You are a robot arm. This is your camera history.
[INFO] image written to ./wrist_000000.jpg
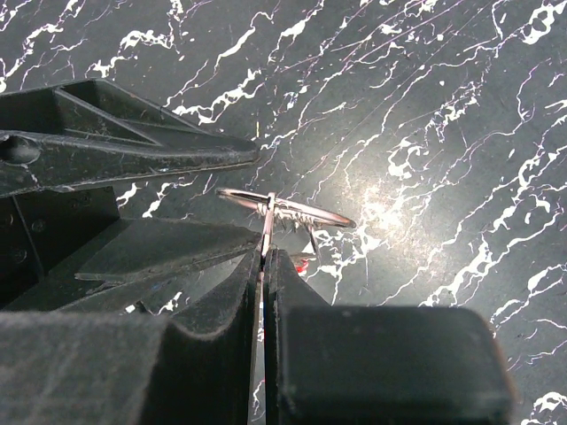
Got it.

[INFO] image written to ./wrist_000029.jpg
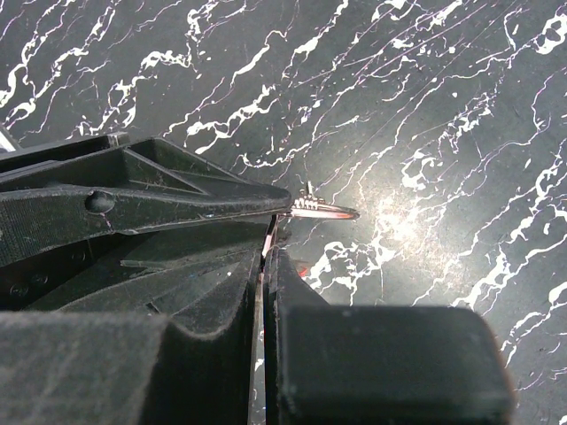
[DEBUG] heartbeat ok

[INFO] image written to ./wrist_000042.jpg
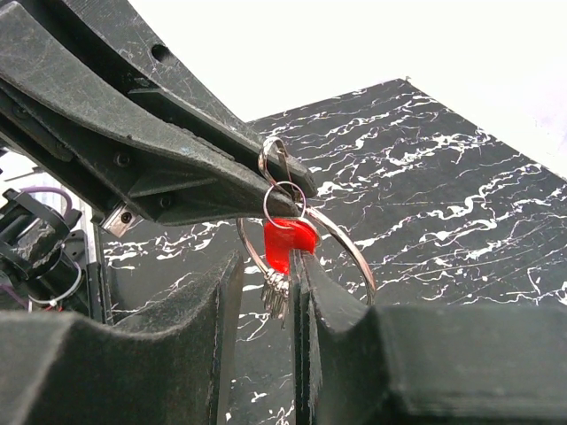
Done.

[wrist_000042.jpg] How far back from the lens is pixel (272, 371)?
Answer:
14.8 inches
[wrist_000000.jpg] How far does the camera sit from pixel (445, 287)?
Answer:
14.4 inches
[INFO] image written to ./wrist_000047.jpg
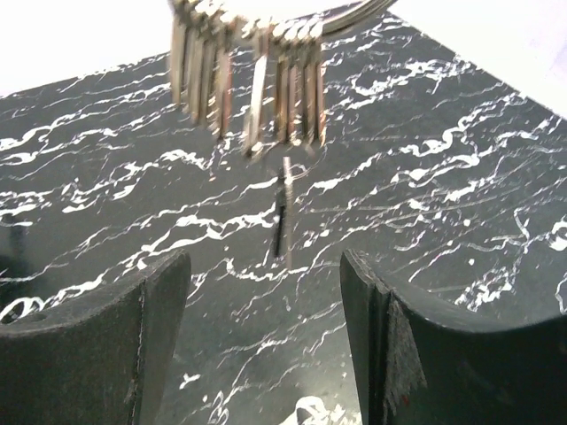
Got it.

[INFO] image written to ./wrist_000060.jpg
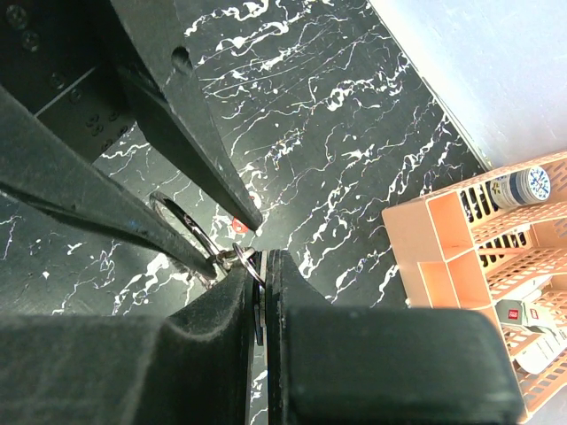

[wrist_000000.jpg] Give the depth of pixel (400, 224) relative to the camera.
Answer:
14.6 inches
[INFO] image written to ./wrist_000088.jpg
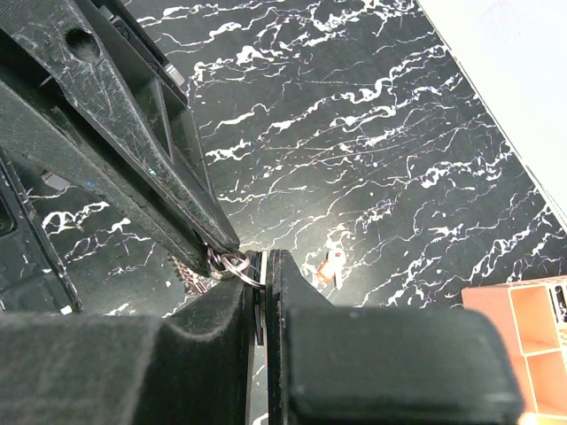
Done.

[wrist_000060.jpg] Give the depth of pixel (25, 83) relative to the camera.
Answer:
4.1 inches
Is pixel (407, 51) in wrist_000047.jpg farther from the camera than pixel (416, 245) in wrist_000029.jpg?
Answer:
Yes
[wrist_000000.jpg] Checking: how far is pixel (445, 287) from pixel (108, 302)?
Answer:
13.1 inches
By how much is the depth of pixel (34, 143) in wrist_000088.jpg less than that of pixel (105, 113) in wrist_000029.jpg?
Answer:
13.0 inches
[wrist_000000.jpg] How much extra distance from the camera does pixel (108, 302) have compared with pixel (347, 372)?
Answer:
3.9 inches
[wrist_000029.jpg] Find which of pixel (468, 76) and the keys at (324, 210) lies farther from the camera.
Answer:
Pixel (468, 76)
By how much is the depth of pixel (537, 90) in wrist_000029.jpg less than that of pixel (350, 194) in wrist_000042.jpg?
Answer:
8.1 inches
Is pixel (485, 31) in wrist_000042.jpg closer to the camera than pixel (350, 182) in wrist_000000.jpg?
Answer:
No
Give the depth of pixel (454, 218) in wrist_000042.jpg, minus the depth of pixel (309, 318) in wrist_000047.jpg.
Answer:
8.1 inches
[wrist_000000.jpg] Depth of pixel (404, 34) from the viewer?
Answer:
14.5 inches
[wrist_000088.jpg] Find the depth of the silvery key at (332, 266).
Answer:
19.2 inches
